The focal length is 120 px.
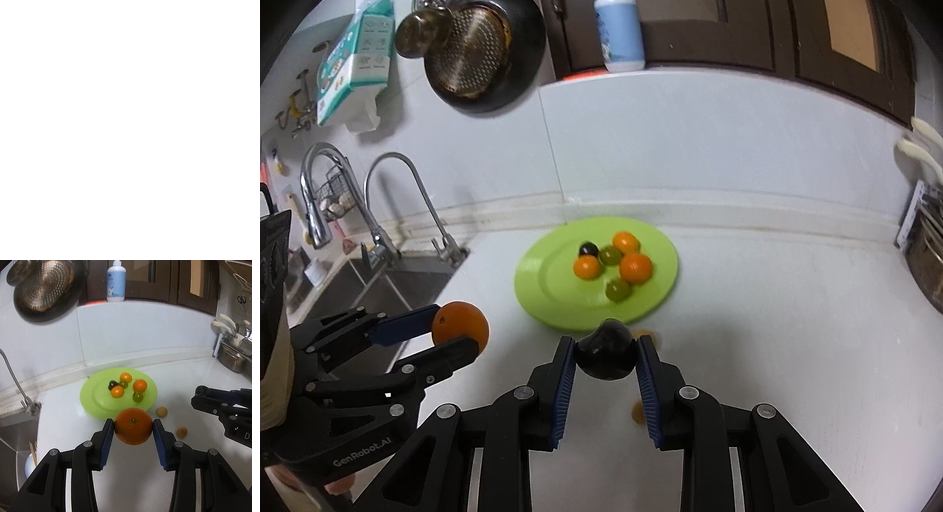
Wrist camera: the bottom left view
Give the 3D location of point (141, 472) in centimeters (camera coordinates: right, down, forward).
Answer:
(2.6, 16.2, 18.0)

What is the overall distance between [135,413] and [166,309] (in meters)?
0.413

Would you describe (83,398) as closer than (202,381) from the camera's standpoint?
Yes

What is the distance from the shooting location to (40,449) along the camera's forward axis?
0.201 metres

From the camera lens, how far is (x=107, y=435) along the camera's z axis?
0.089 metres

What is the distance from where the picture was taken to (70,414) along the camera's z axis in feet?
0.954

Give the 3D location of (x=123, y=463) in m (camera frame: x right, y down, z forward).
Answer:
(-0.007, 0.150, 0.195)

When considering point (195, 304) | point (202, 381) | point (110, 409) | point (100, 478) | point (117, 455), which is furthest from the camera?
point (195, 304)

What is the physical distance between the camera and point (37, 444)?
210 millimetres

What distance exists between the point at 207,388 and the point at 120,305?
33.0 cm

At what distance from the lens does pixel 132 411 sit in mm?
115

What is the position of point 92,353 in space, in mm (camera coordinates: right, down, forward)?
(-112, -109, 379)

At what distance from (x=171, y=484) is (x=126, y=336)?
0.427 meters

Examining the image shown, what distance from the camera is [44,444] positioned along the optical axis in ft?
0.710

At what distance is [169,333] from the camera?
42.3cm

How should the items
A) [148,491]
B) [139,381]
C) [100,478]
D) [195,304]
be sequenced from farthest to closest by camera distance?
[195,304], [139,381], [100,478], [148,491]

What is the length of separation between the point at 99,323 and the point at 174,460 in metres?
0.373

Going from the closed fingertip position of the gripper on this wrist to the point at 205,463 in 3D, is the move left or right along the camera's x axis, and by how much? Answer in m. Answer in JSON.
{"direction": "right", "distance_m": 0.044}

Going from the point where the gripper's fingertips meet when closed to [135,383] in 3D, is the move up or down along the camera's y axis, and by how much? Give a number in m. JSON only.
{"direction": "up", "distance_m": 0.048}

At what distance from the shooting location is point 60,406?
312 millimetres

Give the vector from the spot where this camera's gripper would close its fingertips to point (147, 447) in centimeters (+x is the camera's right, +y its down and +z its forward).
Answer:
(3.7, 8.6, 9.2)

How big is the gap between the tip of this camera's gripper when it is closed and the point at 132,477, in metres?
0.134

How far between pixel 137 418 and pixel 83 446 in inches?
2.21

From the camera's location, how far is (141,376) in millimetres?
381

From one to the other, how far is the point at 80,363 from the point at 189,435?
0.393m

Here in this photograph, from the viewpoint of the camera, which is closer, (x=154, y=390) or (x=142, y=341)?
(x=154, y=390)

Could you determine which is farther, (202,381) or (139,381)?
(202,381)
